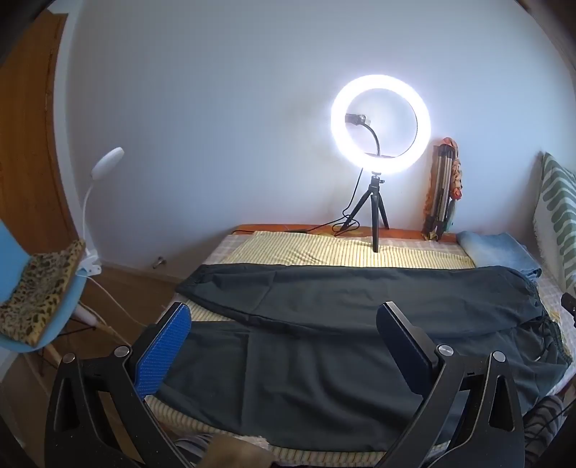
**Question:** Tell me how far into the scene the point at (263, 351) sits, measured from the camera.
A. 4.9 centimeters
B. 30.8 centimeters
C. 16.6 centimeters
D. 9.0 centimeters
**Answer:** B

**Question:** From the camera's point of view, which is nearer: the pale wall at (215, 107) or the point at (400, 98)?
A. the pale wall at (215, 107)
B. the point at (400, 98)
**Answer:** B

**Question:** What depth would a depth sensor at the camera report for the point at (176, 379)?
A. 25.4 centimeters
B. 12.8 centimeters
**Answer:** A

